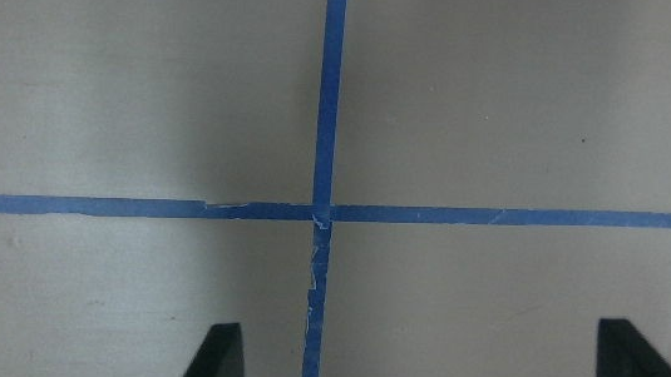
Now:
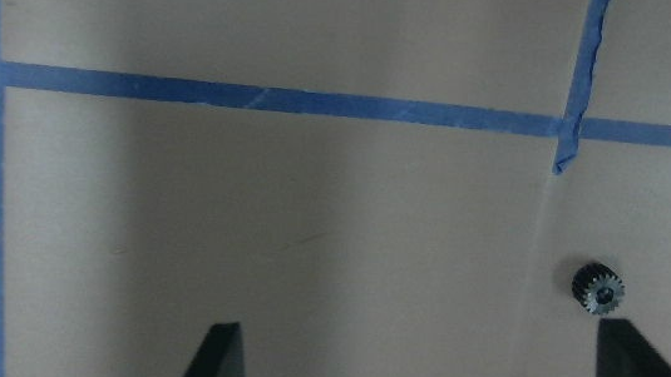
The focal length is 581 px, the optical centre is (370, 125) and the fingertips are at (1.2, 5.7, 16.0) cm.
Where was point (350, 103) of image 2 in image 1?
[557, 215]
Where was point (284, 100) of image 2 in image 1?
[514, 217]
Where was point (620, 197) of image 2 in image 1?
out of view
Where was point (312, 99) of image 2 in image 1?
[533, 215]
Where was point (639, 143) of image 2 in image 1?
out of view
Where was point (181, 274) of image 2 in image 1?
[441, 342]
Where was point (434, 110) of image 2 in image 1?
[612, 216]
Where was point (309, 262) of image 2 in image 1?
[526, 327]
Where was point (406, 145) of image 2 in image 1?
[593, 241]
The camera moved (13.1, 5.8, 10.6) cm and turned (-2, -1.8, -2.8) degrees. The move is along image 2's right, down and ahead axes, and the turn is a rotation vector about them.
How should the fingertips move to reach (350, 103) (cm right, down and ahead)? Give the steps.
Same point in image 1: (557, 215)
Lens distortion: small
With the camera's turn undone = (557, 215) rotated by (2, 1.8, 2.8) degrees = (572, 205)
Parallax in x = 572 - 350 = 222 px
Pixels from centre = 572 - 370 = 202 px
Depth = (focal length × move right - pixels from centre × move ahead) / parallax = (581 × 13.1 - 202 × 10.6) / 222 = (7611.1 - 2141.2) / 222 = 5469.9 / 222 = 24.6 cm
Right of the camera = (x - centre x) × depth / focal length = (350 - 370) × 24.6 / 581 = -0.8 cm
Down from the camera = (y - centre y) × depth / focal length = (103 - 125) × 24.6 / 581 = -0.9 cm
Offset = (right, down, depth) - fingertips = (-0.8, -0.9, 24.6) - (1.2, 5.7, 16.0) = (-2.0, -6.6, 8.6) cm
Would closing now pinch that exact spot? no
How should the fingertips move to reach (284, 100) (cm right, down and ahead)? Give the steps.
Same point in image 1: (514, 217)
Lens distortion: small
With the camera's turn undone = (514, 217) rotated by (2, 1.8, 2.8) degrees = (529, 204)
Parallax in x = 529 - 284 = 245 px
Pixels from centre = 529 - 370 = 159 px
Depth = (focal length × move right - pixels from centre × move ahead) / parallax = (581 × 13.1 - 159 × 10.6) / 245 = (7611.1 - 1685.4) / 245 = 5925.7 / 245 = 24.2 cm
Right of the camera = (x - centre x) × depth / focal length = (284 - 370) × 24.2 / 581 = -3.6 cm
Down from the camera = (y - centre y) × depth / focal length = (100 - 125) × 24.2 / 581 = -1.0 cm
Offset = (right, down, depth) - fingertips = (-3.6, -1.0, 24.2) - (1.2, 5.7, 16.0) = (-4.8, -6.7, 8.2) cm
Would closing now pinch that exact spot? no
